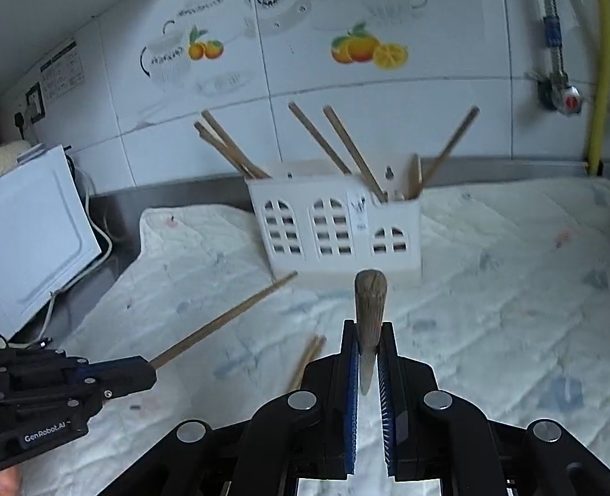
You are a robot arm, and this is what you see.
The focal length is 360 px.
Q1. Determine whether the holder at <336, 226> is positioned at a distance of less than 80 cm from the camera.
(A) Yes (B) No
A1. A

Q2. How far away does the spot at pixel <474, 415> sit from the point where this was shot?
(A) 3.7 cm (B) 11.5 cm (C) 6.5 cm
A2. C

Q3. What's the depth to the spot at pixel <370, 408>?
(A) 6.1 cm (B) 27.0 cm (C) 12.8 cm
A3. B

